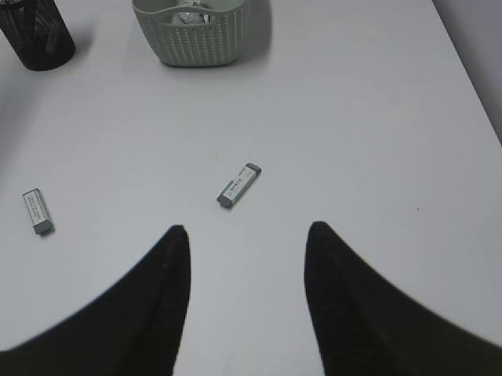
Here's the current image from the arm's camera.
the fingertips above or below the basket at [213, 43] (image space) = below
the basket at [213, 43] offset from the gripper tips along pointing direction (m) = 0.419
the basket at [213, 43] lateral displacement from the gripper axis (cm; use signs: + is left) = +3.7
